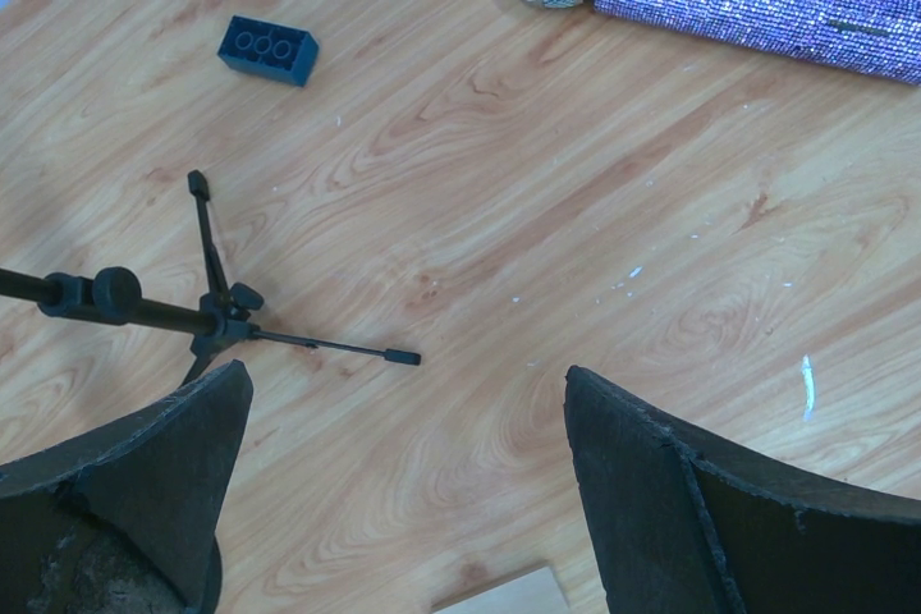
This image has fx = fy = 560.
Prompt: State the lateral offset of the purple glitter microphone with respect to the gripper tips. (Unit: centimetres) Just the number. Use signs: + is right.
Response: 23.7

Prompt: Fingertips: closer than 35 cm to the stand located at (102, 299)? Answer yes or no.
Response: yes

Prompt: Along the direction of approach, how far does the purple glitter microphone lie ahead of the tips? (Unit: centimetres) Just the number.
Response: 20.3

